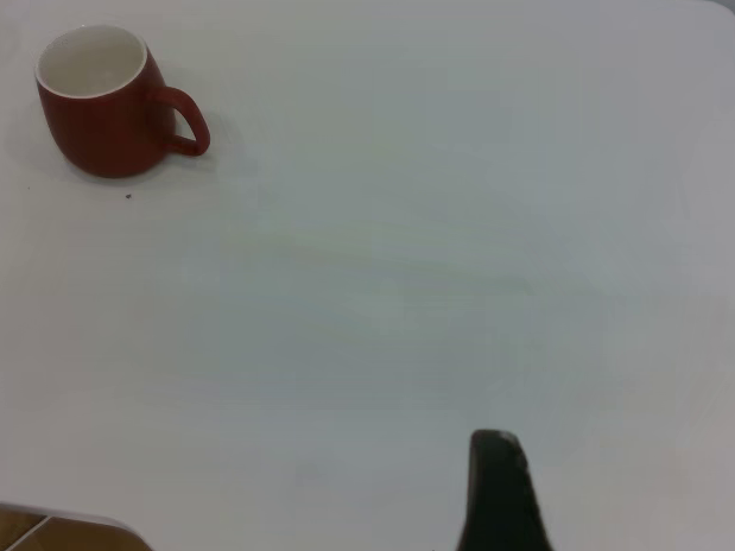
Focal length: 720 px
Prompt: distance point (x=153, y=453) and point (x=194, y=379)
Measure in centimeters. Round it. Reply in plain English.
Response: The straight-line distance between point (x=153, y=453) and point (x=194, y=379) is 6 cm.

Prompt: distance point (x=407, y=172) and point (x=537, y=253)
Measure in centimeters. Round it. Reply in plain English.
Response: The straight-line distance between point (x=407, y=172) and point (x=537, y=253) is 12 cm.

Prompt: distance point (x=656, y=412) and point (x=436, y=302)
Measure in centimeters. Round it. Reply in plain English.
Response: The straight-line distance between point (x=656, y=412) and point (x=436, y=302) is 17 cm.

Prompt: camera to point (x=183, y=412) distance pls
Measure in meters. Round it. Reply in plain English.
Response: Point (x=183, y=412) is at a depth of 0.49 m.

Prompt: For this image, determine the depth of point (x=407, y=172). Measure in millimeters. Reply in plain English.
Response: Measured from the camera, point (x=407, y=172) is 596 mm away.

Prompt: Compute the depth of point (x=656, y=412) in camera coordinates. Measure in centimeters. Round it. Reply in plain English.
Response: Point (x=656, y=412) has a depth from the camera of 49 cm.

